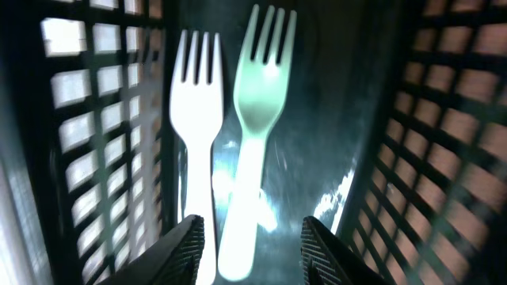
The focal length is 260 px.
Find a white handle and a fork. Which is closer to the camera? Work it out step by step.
White handle: at (236, 252), depth ≈ 16.2 cm
Fork: at (261, 83), depth ≈ 12.2 cm
Compare the depths: 12.2 < 16.2
Closer: fork
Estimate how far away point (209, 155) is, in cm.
14.0
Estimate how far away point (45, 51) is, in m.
0.06
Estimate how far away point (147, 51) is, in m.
0.10
